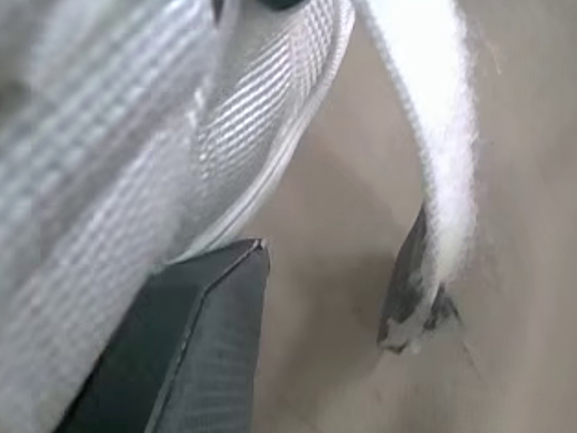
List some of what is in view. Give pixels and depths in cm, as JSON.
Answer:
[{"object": "loose white strap", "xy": [430, 105], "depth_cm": 8.6}]

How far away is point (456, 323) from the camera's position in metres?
0.124

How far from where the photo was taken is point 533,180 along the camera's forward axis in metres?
0.149

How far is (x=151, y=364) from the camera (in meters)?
0.066

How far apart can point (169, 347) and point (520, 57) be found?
5.29 inches

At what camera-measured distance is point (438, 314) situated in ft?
0.406

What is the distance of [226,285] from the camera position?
84mm

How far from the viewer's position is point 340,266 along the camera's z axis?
0.409 ft

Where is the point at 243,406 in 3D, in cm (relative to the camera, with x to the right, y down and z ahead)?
(-0.5, 2.4, 9.1)

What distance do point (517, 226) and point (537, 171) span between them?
1.8cm

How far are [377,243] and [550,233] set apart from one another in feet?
0.128

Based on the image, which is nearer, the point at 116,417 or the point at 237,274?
the point at 116,417

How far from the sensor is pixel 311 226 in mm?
128

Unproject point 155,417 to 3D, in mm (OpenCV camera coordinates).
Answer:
(-11, 17, 62)

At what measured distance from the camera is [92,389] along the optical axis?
64mm

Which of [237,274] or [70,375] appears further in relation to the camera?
[237,274]
